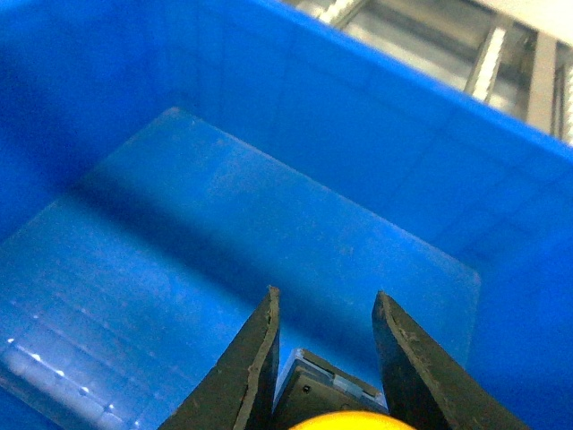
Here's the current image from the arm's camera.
| deeper of the surface at <293, 66> and the surface at <266, 104> | the surface at <266, 104> |
| the box floor at <225, 243> distance to camera | 349 millimeters |
| the surface at <345, 149> depth | 339 millimeters |
